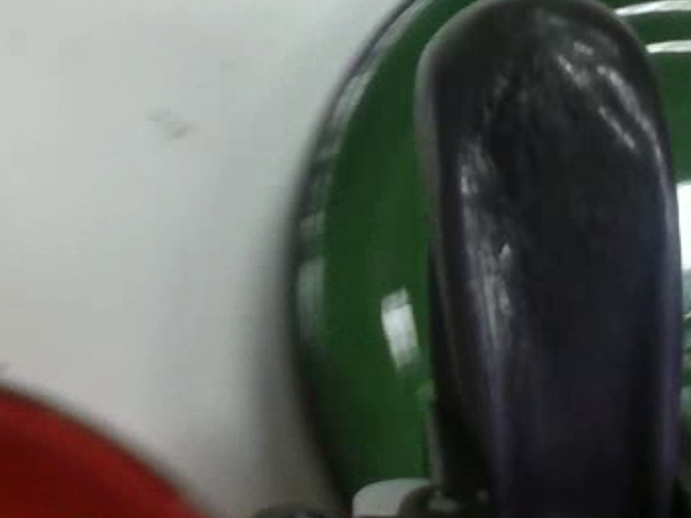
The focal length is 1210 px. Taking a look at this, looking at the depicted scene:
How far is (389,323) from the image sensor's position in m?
0.306

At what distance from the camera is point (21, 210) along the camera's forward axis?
0.329 metres

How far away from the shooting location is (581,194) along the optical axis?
15.7cm

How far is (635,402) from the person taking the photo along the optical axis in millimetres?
156

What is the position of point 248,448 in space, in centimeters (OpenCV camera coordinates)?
(-2.5, 4.8, 31.1)

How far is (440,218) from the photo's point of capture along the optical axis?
0.525ft

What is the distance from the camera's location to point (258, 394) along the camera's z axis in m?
0.315

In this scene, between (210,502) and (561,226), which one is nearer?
(561,226)

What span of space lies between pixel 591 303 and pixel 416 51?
17.1 centimetres

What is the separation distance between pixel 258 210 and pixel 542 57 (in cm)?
17.8

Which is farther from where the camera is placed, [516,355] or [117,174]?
[117,174]

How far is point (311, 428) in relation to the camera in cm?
31.2

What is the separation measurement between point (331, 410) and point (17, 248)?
10.0 centimetres

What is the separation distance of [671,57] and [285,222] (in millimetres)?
119

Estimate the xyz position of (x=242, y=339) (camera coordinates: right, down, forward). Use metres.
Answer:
(-0.027, 0.021, 0.319)

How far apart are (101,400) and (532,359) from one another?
18.2 cm

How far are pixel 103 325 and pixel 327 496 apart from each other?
0.242 ft

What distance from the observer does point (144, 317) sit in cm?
32.0

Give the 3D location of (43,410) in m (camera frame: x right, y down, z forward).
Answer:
(-0.071, 0.036, 0.289)

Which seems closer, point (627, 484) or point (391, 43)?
point (627, 484)

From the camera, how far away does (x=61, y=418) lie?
0.288m
